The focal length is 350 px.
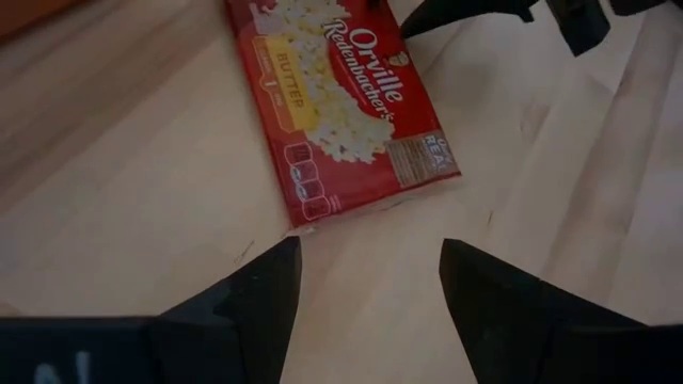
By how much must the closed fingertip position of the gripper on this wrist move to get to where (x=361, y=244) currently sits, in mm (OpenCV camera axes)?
(-1, 8, 78)

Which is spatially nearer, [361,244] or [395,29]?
[361,244]

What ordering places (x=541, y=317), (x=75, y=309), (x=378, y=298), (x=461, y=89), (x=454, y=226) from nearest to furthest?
(x=541, y=317), (x=75, y=309), (x=378, y=298), (x=454, y=226), (x=461, y=89)

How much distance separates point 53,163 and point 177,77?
0.233ft

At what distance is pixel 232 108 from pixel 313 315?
11.7 cm

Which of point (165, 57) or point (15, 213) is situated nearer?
point (15, 213)

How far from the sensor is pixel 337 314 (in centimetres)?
17.4

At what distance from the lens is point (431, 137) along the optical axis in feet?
0.67

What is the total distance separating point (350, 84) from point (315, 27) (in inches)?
1.67

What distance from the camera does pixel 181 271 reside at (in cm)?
15.9

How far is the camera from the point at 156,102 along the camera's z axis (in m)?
0.18

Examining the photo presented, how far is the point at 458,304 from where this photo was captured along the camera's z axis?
0.303ft

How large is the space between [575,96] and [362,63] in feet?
0.61

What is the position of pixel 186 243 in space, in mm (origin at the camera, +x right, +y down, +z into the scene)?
(-75, 23, 163)

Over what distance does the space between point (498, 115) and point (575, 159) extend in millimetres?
69

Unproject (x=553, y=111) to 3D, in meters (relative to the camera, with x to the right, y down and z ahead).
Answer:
(0.159, -0.063, 0.260)

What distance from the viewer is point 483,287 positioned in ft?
0.26

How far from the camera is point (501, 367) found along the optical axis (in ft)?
0.24

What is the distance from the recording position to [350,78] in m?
0.20

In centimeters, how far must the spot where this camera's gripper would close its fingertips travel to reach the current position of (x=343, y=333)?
8.1

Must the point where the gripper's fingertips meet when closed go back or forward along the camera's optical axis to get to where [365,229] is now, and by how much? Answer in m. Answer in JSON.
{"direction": "forward", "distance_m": 0.081}

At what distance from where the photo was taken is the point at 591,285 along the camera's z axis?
0.22 m

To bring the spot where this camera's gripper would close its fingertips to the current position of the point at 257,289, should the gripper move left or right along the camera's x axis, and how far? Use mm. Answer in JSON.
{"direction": "left", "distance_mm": 28}

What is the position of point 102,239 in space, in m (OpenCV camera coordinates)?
(-0.108, 0.020, 0.154)

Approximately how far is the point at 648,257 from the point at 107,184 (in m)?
0.34

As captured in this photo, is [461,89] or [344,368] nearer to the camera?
[344,368]

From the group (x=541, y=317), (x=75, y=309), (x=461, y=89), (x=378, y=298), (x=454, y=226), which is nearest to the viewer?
(x=541, y=317)
